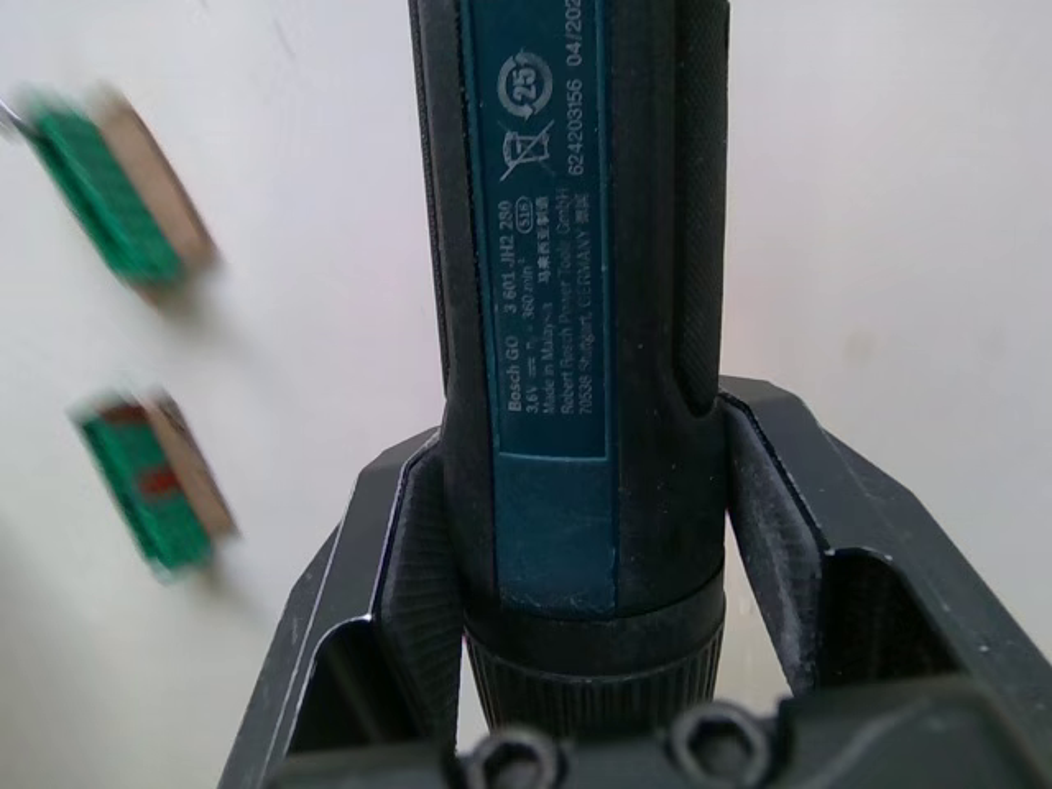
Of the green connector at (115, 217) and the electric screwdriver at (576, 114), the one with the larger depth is the green connector.
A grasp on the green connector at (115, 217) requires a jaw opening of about 1.4cm.
